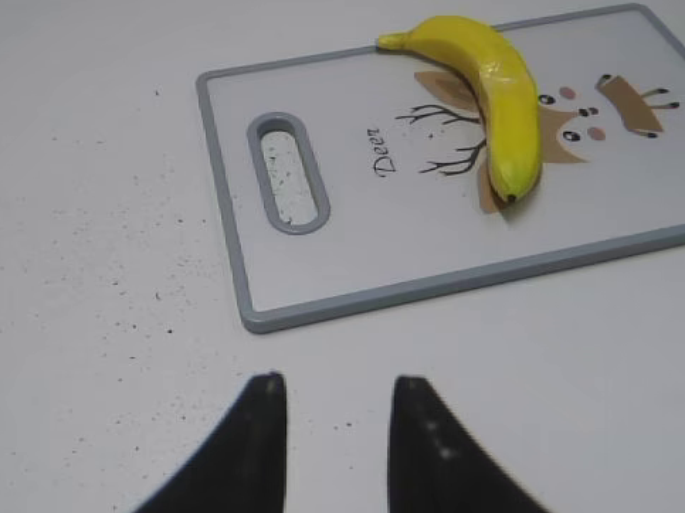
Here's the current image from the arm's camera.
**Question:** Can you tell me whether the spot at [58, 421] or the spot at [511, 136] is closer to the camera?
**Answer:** Looks like the spot at [58, 421].

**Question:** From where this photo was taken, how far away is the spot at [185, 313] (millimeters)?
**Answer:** About 403 millimetres from the camera.

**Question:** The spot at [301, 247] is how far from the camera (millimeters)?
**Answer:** The camera is 428 millimetres from the spot at [301, 247].

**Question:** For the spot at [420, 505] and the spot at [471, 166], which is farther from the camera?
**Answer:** My answer is the spot at [471, 166].

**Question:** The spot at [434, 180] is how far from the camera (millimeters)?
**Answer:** 460 millimetres from the camera.

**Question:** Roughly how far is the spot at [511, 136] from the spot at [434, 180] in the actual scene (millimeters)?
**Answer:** ~56 millimetres

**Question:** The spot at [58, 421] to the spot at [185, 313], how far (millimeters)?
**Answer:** Roughly 87 millimetres in a straight line.

